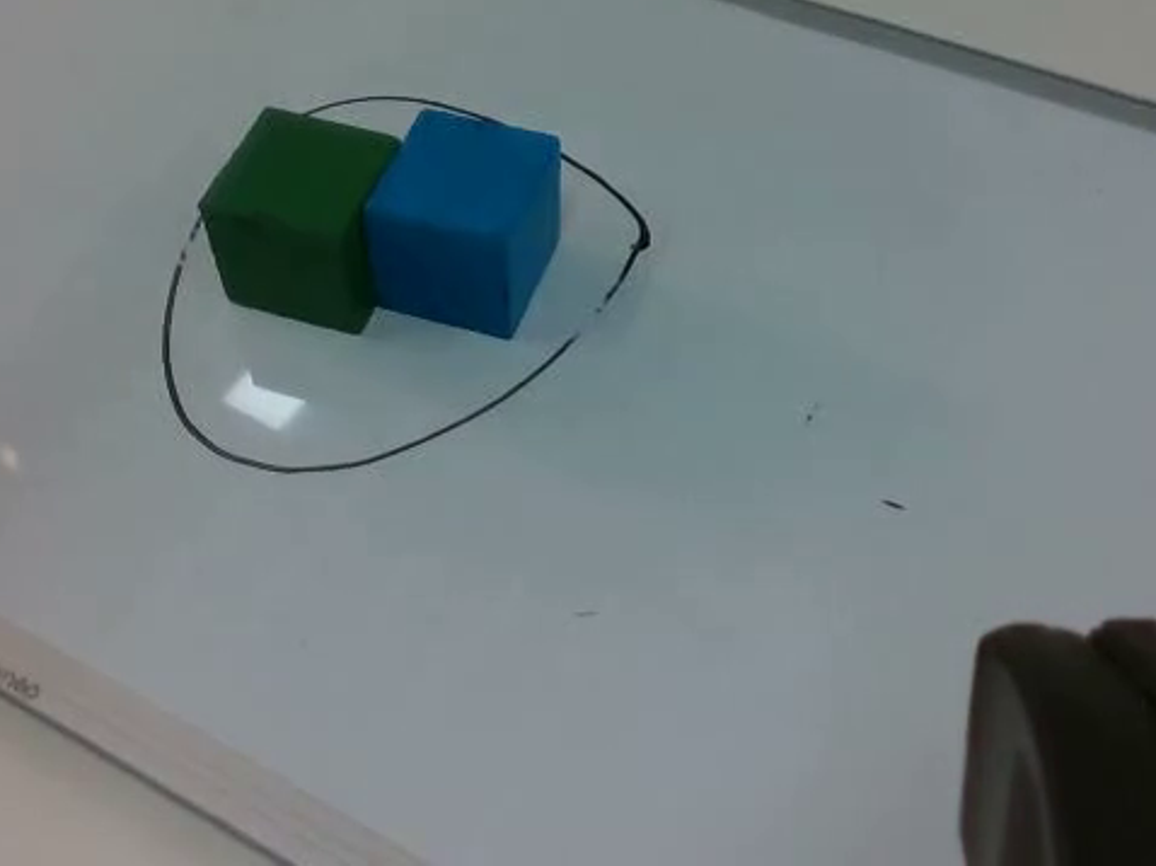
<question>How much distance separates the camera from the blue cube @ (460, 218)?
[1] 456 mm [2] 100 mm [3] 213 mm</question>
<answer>1</answer>
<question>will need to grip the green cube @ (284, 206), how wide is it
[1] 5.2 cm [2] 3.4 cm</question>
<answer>1</answer>
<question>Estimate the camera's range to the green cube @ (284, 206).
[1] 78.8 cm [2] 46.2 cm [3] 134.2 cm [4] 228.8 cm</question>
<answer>2</answer>
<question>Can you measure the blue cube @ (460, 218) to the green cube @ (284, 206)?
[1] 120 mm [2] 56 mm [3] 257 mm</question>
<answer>2</answer>
